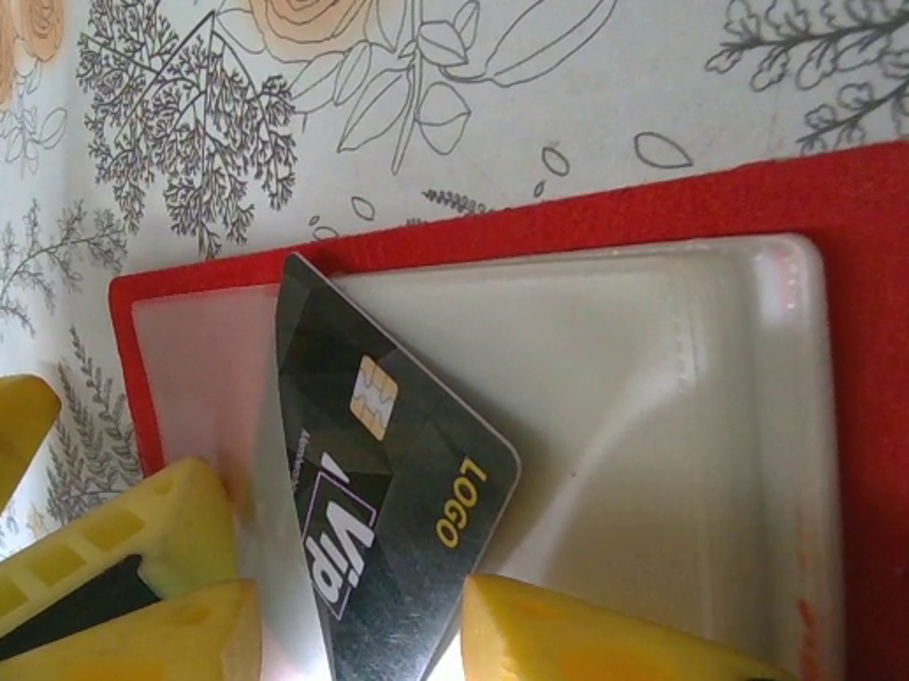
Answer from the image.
What lateral correction lines the TCP up with the dark credit card at (375, 474) in inches? Answer: 0.1 inches to the right
how far forward along the gripper's axis is the dark credit card at (375, 474) relative to the finger tips
In inches, please. Answer: 0.9 inches
